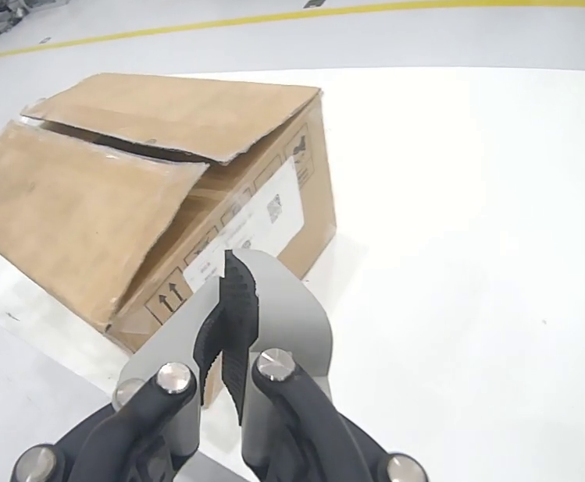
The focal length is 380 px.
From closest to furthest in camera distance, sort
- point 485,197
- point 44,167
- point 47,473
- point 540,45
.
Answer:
point 47,473 < point 44,167 < point 485,197 < point 540,45

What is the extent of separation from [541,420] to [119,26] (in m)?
3.88

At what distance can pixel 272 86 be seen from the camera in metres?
0.32

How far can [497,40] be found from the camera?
70.59 inches

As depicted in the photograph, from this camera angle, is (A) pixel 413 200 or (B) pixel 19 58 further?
(B) pixel 19 58

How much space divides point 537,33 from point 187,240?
82.69 inches

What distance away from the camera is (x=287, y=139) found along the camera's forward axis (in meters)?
0.29

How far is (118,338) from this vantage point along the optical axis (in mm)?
220

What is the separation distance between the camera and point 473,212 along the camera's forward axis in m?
0.41

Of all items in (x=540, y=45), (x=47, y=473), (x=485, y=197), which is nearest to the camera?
(x=47, y=473)

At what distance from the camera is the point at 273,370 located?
0.08m

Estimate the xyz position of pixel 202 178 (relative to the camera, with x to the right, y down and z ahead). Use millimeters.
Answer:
(-67, -45, 270)

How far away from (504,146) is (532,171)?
48mm

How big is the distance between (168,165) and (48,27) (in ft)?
16.03

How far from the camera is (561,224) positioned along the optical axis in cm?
37.8

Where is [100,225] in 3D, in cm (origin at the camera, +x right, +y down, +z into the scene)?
(-13.4, -1.1, 24.4)

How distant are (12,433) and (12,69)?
3.57 meters

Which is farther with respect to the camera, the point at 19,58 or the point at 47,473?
the point at 19,58

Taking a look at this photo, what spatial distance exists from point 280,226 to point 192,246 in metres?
0.10

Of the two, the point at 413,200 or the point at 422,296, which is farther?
the point at 413,200

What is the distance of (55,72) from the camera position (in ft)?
9.16

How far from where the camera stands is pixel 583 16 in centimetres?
180.1

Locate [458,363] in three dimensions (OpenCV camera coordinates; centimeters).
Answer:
(13.1, 9.8, 30.9)
